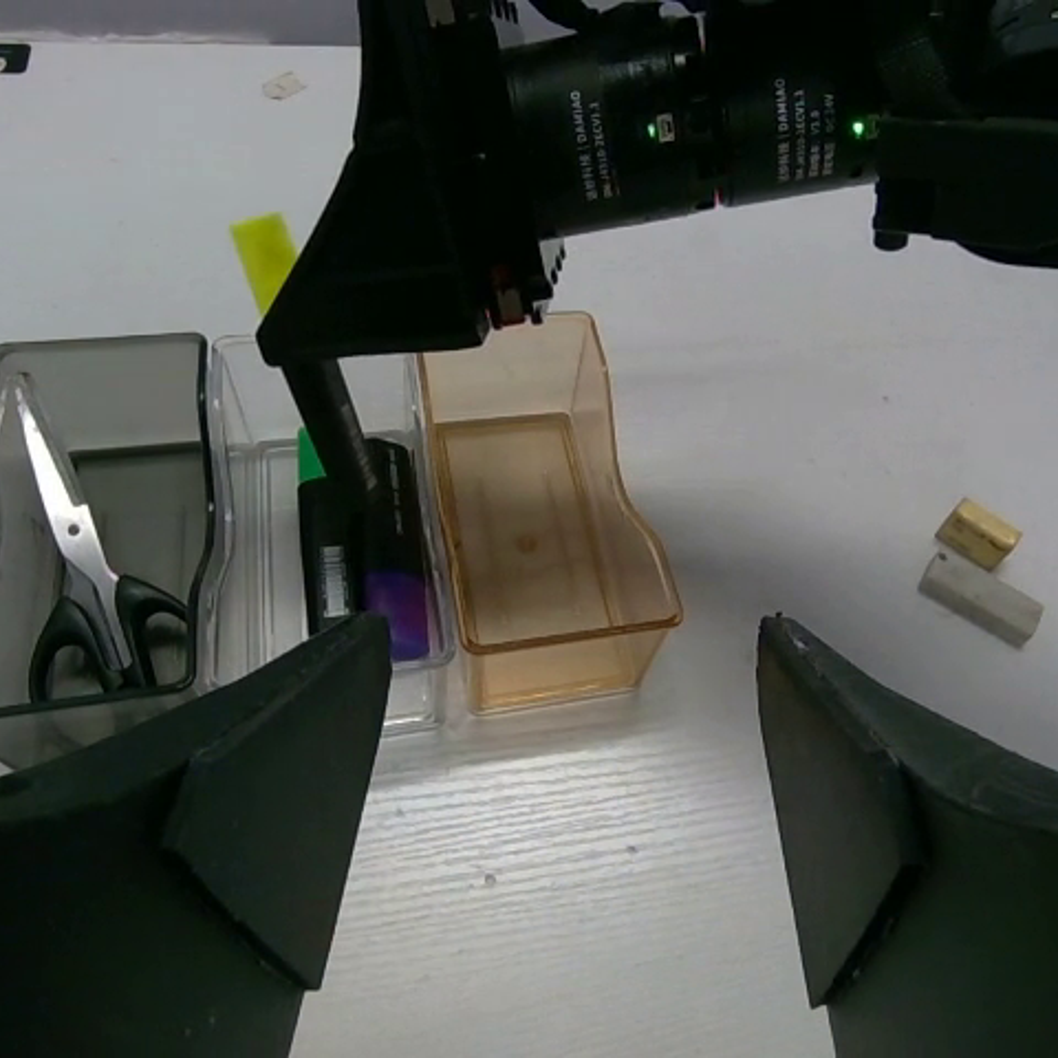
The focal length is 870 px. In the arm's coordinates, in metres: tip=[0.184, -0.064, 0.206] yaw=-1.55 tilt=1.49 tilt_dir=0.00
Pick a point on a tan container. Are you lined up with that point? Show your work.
Tan container: at (560, 574)
Where the gripper would land if it went straight down: (496, 893)
Error right in the picture ≈ 0.020 m
Error up in the picture ≈ 0.136 m
Picture right, in the arm's axes = (cos(yaw), sin(yaw)) = (cos(-1.55), sin(-1.55)) = (0.021, -1.000)
Picture up, in the arm's axes = (-sin(yaw), cos(yaw)) = (1.000, 0.021)
Move = error right × picture right + error up × picture up = 0.020 × (0.021, -1.000) + 0.136 × (1.000, 0.021) = (0.136, -0.017) m
Target = tip + move = (0.184, -0.064) + (0.136, -0.017) = (0.320, -0.081) m
Distance to move = √(0.136² + (-0.017)²) = 0.137 m
Lined up (within 0.02 m)? 0.137 ≥ 0.02, so no
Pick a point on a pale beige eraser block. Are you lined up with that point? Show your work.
Pale beige eraser block: at (973, 594)
Where the gripper would land if it went straight down: (496, 893)
Error right in the picture ≈ 0.211 m
Error up in the picture ≈ 0.136 m
Picture right, in the arm's axes = (cos(yaw), sin(yaw)) = (cos(-1.55), sin(-1.55)) = (0.021, -1.000)
Picture up, in the arm's axes = (-sin(yaw), cos(yaw)) = (1.000, 0.021)
Move = error right × picture right + error up × picture up = 0.211 × (0.021, -1.000) + 0.136 × (1.000, 0.021) = (0.140, -0.208) m
Target = tip + move = (0.184, -0.064) + (0.140, -0.208) = (0.324, -0.272) m
Distance to move = √(0.140² + (-0.208)²) = 0.251 m
Lined up (within 0.02 m)? 0.251 ≥ 0.02, so no
